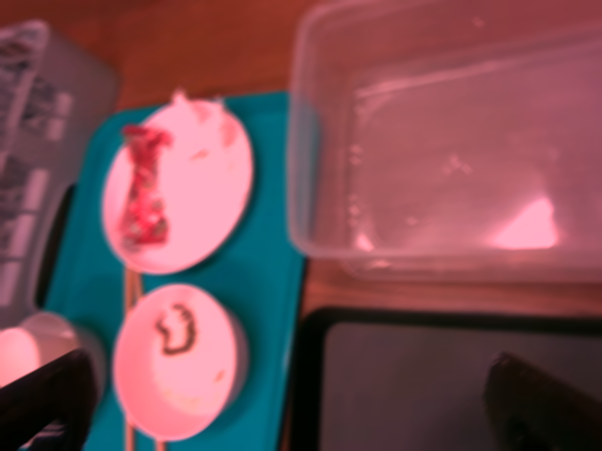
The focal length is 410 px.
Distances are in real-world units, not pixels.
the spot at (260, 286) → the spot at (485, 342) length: 18.7 cm
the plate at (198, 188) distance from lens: 41.6 cm
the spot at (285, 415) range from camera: 31.7 cm
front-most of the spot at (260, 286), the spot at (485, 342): the spot at (485, 342)
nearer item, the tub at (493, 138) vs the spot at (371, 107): the tub at (493, 138)
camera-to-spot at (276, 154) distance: 39.8 cm
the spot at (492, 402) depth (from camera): 9.4 cm
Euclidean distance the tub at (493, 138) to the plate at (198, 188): 27.4 cm
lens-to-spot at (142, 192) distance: 40.2 cm
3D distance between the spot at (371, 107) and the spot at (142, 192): 23.6 cm
